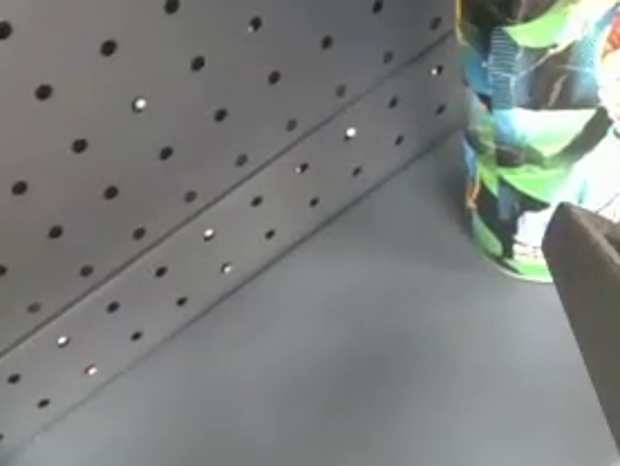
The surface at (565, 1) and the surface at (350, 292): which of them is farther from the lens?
The surface at (350, 292)

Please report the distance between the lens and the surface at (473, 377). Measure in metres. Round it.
0.29 m

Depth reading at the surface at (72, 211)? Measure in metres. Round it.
0.24 m

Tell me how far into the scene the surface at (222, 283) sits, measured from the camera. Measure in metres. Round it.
0.31 m

